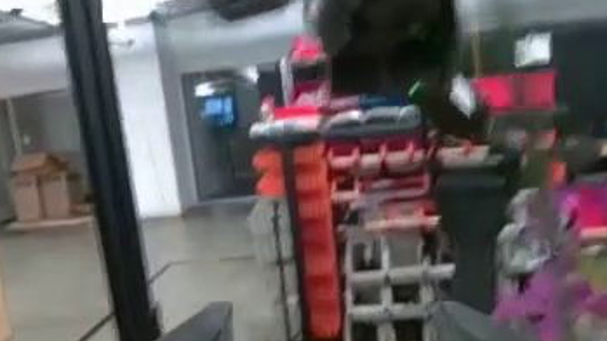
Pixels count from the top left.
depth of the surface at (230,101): 4.84 m
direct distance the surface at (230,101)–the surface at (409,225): 2.98 m
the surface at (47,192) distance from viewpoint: 4.92 m
